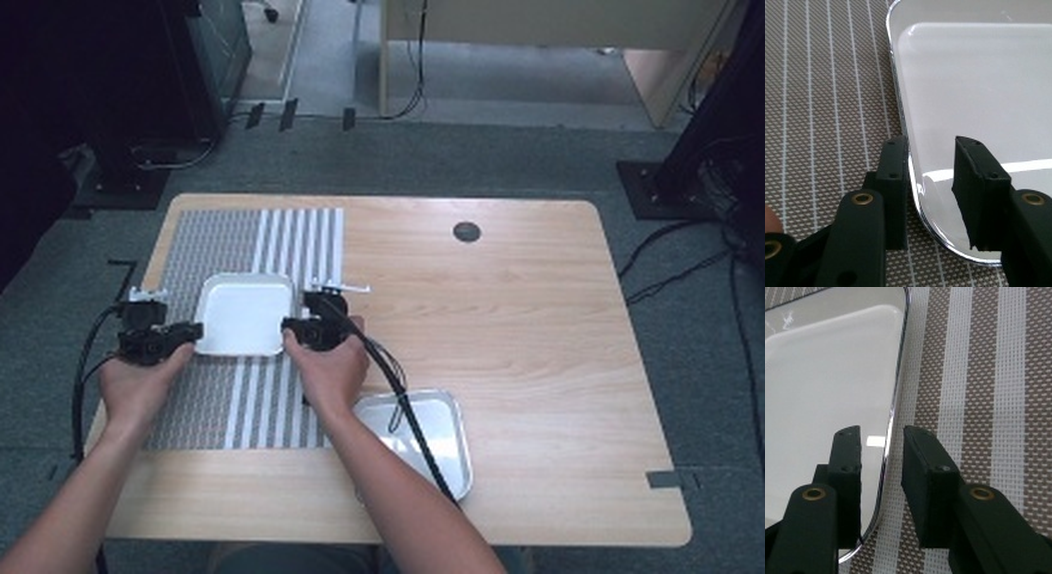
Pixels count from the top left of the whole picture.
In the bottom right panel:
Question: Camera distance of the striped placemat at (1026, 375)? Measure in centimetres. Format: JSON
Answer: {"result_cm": 12}

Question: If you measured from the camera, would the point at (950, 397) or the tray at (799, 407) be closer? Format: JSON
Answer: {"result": "point at (950, 397)"}

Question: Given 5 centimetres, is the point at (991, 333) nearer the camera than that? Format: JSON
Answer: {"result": false}

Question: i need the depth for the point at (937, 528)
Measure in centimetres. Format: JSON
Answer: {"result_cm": 8}

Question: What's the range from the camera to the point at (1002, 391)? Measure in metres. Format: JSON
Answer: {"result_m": 0.12}

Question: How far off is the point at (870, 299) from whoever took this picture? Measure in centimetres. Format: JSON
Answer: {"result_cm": 16}

